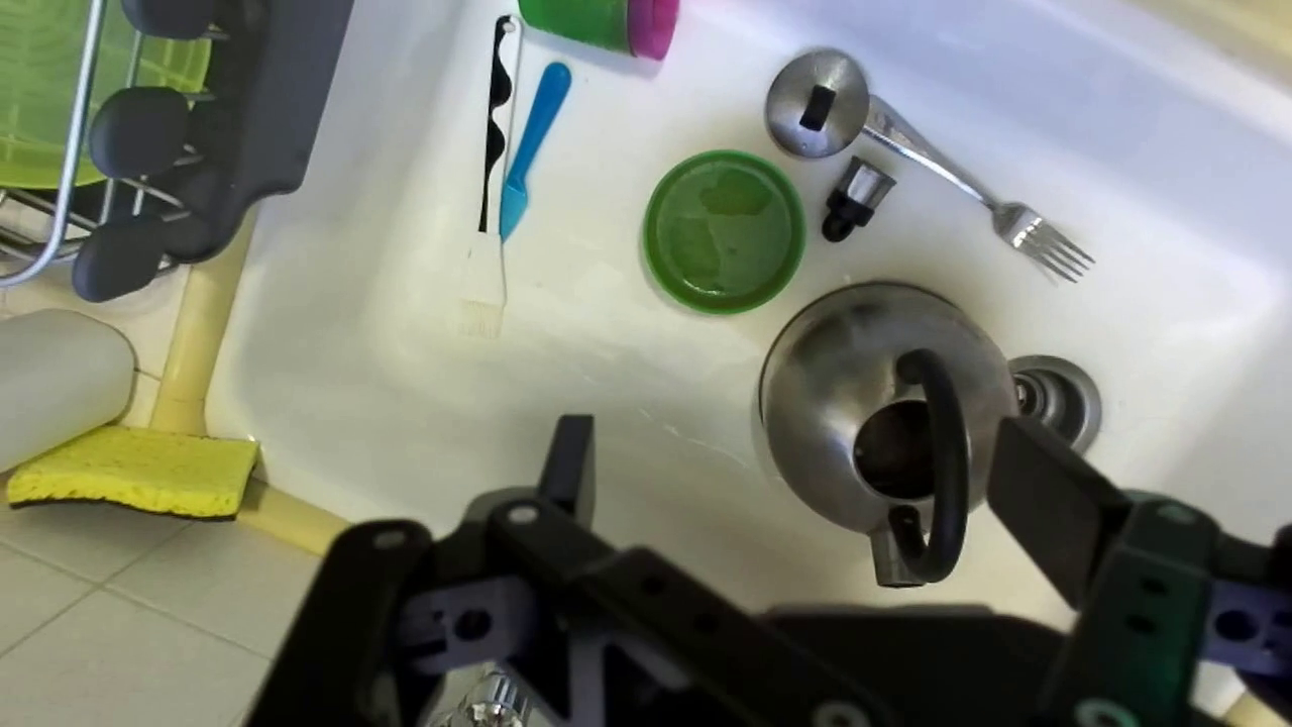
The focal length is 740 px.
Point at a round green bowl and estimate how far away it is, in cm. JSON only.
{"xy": [725, 231], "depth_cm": 59.3}
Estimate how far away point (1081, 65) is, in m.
0.531
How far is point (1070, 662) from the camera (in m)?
0.076
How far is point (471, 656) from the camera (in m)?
0.116
